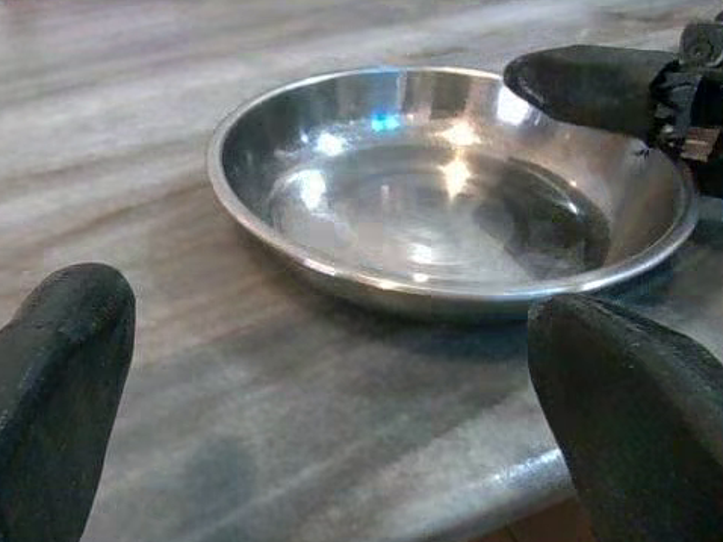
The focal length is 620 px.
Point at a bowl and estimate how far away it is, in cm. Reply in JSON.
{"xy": [453, 186], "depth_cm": 24.5}
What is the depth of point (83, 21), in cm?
43.2
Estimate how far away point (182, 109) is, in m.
0.311
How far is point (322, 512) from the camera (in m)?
0.138
